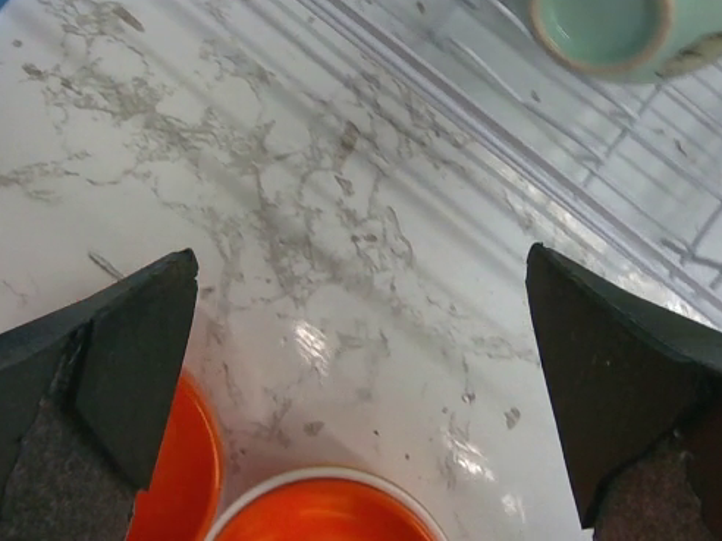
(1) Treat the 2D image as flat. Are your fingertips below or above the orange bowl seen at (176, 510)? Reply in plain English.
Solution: In the 2D image, the fingertips are above the orange bowl seen at (176, 510).
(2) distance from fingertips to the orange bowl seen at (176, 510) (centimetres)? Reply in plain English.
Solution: The orange bowl seen at (176, 510) lies roughly 19 centimetres from the fingertips.
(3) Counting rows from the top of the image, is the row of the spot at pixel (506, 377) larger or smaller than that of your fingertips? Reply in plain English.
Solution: The row number is larger for the spot at pixel (506, 377).
